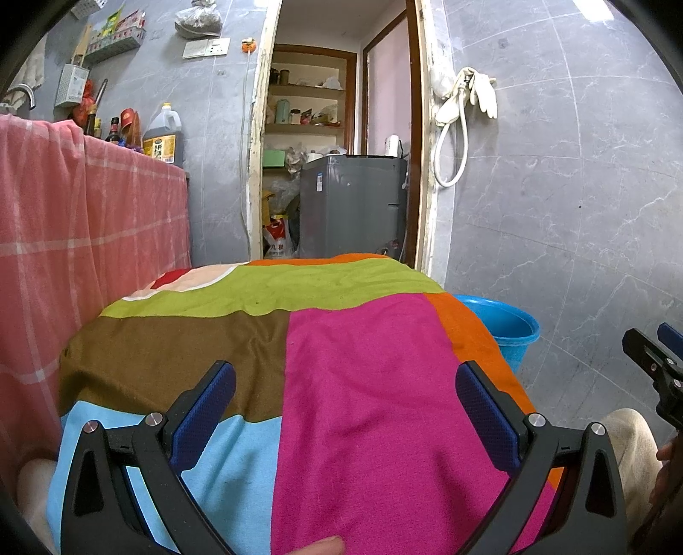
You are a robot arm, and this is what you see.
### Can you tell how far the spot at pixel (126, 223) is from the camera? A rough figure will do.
Roughly 30 centimeters from the viewpoint.

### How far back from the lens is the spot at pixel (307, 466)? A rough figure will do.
12 centimeters, roughly.

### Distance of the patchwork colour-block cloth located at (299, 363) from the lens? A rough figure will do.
That's 21 centimeters.

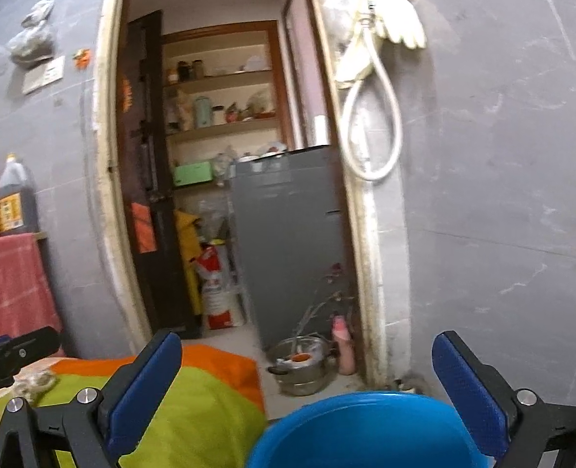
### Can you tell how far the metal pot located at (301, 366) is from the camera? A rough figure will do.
Roughly 96 centimeters from the viewpoint.

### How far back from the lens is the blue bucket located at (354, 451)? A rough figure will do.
36 centimeters, roughly.

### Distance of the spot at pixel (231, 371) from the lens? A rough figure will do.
That's 38 centimeters.

